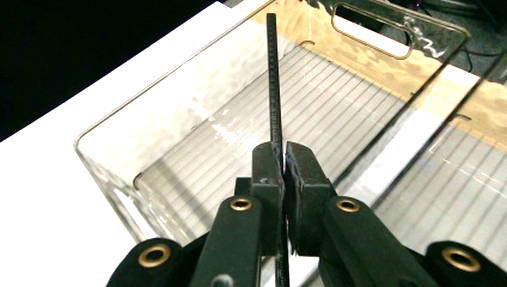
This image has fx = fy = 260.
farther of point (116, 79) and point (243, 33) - point (116, 79)
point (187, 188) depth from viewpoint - 0.24m
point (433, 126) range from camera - 0.23m
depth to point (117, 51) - 0.39m
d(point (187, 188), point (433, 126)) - 0.23m
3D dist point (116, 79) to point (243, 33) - 0.19m
